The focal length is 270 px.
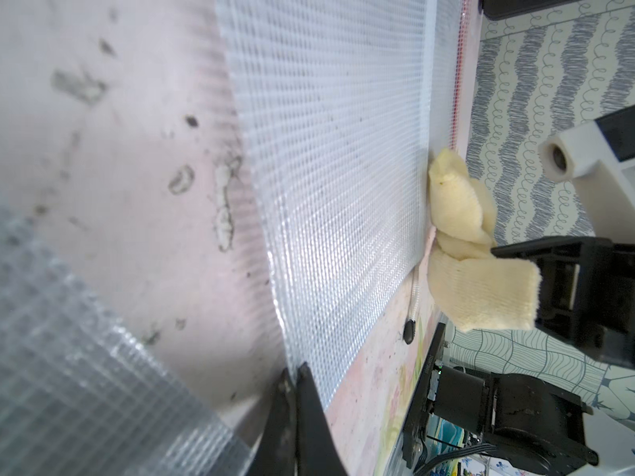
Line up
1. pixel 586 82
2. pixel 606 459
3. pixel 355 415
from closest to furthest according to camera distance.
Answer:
pixel 355 415 < pixel 606 459 < pixel 586 82

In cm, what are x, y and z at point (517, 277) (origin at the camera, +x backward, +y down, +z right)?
(-18.2, 2.4, 12.7)

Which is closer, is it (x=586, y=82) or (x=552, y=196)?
(x=586, y=82)

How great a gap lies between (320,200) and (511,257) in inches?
7.28

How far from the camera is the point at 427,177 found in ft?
0.708

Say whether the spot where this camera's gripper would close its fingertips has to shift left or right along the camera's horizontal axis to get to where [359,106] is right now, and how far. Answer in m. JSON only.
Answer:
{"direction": "right", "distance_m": 0.022}

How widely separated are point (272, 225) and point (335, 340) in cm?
6.6

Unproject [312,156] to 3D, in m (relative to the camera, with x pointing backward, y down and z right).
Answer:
(-0.080, -0.023, -0.002)

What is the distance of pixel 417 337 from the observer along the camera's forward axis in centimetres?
29.1

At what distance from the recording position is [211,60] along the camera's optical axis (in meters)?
0.050

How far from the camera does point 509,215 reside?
53.3 centimetres

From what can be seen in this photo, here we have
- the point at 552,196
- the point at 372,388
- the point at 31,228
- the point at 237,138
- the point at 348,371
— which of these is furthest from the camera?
the point at 552,196

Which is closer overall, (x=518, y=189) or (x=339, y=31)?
(x=339, y=31)

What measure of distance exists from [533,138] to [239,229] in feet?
1.934

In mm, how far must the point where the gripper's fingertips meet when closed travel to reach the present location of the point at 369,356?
76

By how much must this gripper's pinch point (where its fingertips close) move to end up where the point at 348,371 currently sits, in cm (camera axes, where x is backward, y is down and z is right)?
(-3.9, 1.3, 2.2)

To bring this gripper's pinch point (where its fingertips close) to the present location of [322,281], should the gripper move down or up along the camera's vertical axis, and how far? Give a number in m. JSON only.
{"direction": "up", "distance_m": 0.034}

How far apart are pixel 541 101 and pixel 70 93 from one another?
616 millimetres

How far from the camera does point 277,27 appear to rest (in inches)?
2.37

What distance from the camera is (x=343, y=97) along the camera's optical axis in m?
0.087

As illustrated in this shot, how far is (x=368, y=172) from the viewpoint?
114mm

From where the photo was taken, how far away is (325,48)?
75mm

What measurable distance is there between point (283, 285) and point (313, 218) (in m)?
0.022

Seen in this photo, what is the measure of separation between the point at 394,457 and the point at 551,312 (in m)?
0.205

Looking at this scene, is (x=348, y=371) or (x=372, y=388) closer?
(x=348, y=371)

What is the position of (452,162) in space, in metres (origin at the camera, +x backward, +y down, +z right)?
(-0.197, -0.050, 0.095)

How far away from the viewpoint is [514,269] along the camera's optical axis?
18.5 centimetres
